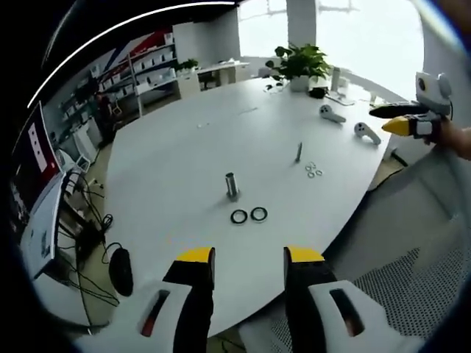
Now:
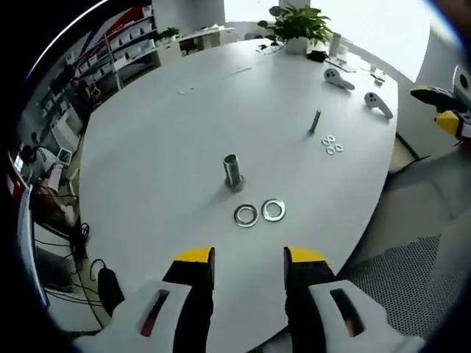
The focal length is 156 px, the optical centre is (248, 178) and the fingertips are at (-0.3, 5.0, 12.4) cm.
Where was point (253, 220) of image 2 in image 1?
[244, 220]
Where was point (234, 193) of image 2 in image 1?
[232, 201]
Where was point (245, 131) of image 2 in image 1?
[245, 159]
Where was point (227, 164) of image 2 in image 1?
[228, 179]
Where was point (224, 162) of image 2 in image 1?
[226, 177]
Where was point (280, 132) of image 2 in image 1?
[273, 160]
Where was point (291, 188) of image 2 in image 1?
[275, 200]
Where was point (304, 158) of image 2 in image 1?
[288, 179]
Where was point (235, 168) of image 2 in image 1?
[233, 182]
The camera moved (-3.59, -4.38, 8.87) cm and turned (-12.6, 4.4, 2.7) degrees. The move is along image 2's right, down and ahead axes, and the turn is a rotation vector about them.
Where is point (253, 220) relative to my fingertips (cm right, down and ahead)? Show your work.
Same point in image 1: (244, 220)
Lens distortion: small
With the camera's turn undone = (244, 220) rotated by (12.6, -4.4, -2.7) degrees = (233, 185)
Disparity in y = 185 − 220 = -35 px
Pixels from centre = 185 − 178 = 7 px
Depth = (focal length × move down − pixels from centre × move ahead) / disparity = (156 × (-4.38) − 7 × 8.87) / (-35) = (-683.28 − 62.09) / (-35) = -745.37 / (-35) = 21.3 cm
Right of the camera = (x − centre x) × depth / focal length = (253 − 248) × 21.3 / 156 = 0.7 cm
Down from the camera = (y − centre y) × depth / focal length = (220 − 178) × 21.3 / 156 = 5.7 cm
From the fingertips = (right, down, depth) − fingertips = (0.7, 5.7, 21.3) − (-0.3, 5.0, 12.4) = (1.0, 0.7, 8.9) cm
Between the fingers? no
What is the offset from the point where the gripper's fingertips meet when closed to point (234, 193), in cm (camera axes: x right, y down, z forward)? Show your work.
Same point in image 1: (232, 201)
Lens distortion: small
With the camera's turn undone = (232, 201) rotated by (12.6, -4.4, -2.7) degrees = (220, 168)
Disparity in y = 168 − 193 = -25 px
Pixels from centre = 168 − 178 = -10 px
Depth = (focal length × move down − pixels from centre × move ahead) / disparity = (156 × (-4.38) − (-10) × 8.87) / (-25) = (-683.28 − (-88.7)) / (-25) = -594.58 / (-25) = 23.8 cm
Right of the camera = (x − centre x) × depth / focal length = (234 − 248) × 23.8 / 156 = -2.1 cm
Down from the camera = (y − centre y) × depth / focal length = (193 − 178) × 23.8 / 156 = 2.3 cm
From the fingertips = (right, down, depth) − fingertips = (-2.1, 2.3, 23.8) − (-0.3, 5.0, 12.4) = (-1.8, -2.7, 11.4) cm
Between the fingers? no
